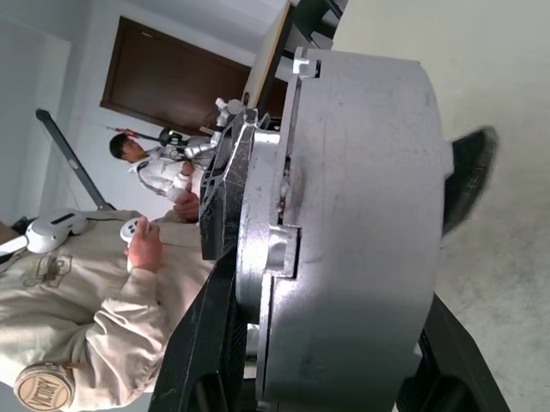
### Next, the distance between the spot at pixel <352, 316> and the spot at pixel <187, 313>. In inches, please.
Around 1.3 in.

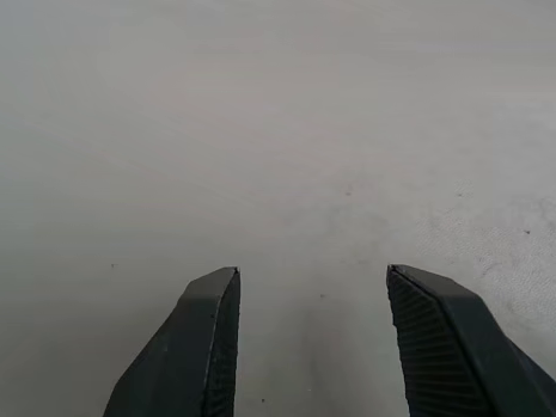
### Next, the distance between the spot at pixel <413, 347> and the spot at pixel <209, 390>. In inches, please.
Around 1.6 in.

